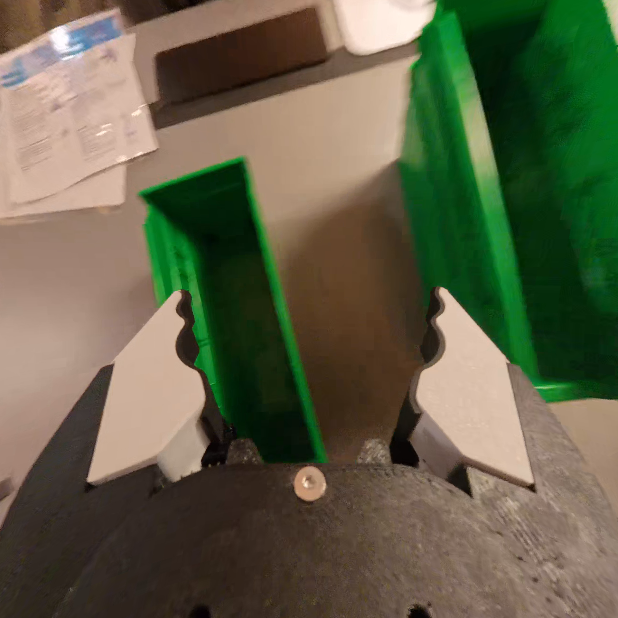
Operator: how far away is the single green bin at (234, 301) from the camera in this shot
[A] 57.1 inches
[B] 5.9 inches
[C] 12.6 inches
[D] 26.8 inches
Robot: C
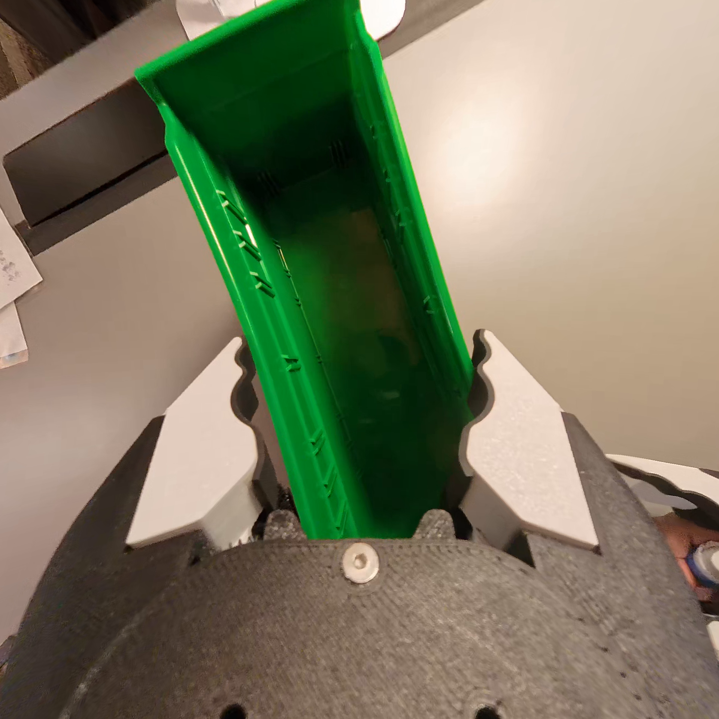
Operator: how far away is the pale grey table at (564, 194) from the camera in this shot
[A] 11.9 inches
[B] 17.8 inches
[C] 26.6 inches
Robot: A
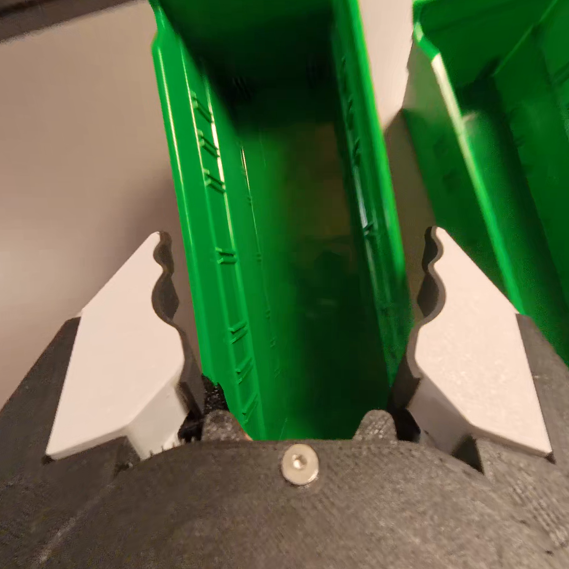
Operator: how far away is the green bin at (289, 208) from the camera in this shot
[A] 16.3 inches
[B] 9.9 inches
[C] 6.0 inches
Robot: B
